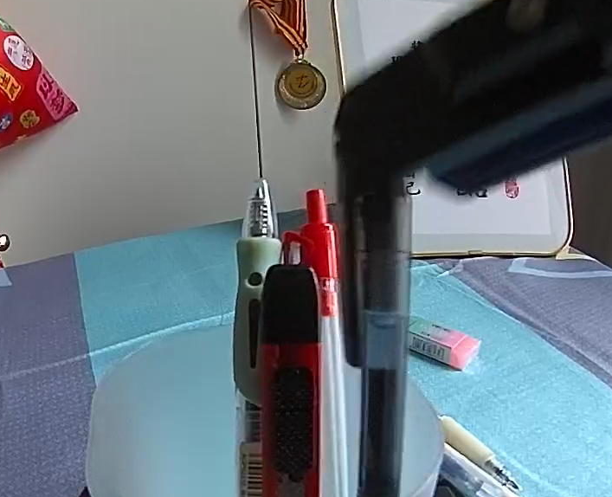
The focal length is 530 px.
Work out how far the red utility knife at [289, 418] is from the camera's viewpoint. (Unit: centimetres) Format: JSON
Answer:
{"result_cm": 11.2}
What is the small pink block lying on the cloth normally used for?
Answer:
It looks like an eraser, which is used to rub out pencil marks.
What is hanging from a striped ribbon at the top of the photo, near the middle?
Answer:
A gold-coloured medal
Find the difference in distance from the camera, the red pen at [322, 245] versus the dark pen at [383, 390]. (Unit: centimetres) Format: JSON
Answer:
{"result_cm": 2.8}
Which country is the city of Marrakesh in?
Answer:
Marrakesh is in Morocco.
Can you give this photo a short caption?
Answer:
Desk items seen from a gripper camera
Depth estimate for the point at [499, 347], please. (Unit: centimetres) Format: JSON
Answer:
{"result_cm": 29.1}
